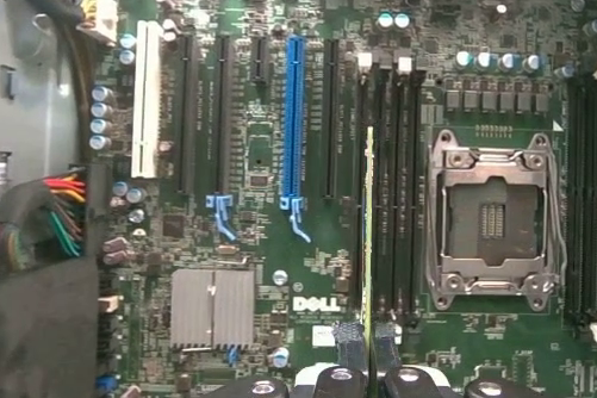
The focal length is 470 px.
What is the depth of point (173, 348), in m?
0.261
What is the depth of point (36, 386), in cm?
19.1
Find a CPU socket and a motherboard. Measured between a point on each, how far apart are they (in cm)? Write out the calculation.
CPU socket: at (492, 217), depth ~ 27.1 cm
Motherboard: at (252, 86), depth ~ 27.1 cm
Difference across the image ~ 15.8 cm
Depth difference = 27.1 - 27.1 = 0.0 cm
Straight-line distance = sqrt(difference across the image**2 + depth difference**2) = sqrt(15.8**2 + 0.0**2) = 15.8 cm
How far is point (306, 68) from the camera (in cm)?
27.2
